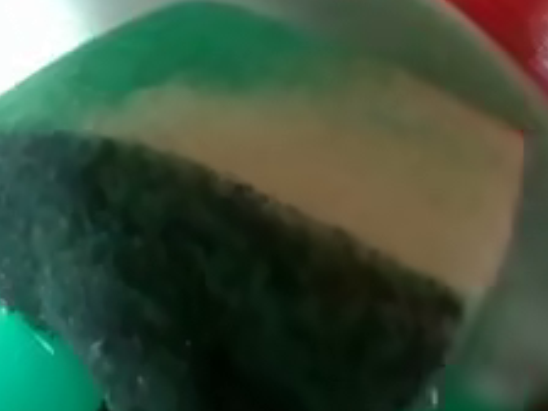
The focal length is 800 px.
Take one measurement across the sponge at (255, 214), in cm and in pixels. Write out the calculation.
Actual span ~ 4.8 cm
Edges: (98, 39), (417, 394)
Span in the image = sqrt((417 - 98)**2 + (394 - 39)**2) = 477 px
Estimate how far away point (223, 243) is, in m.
0.071
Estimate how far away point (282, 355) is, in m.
0.071
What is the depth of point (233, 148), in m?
0.074
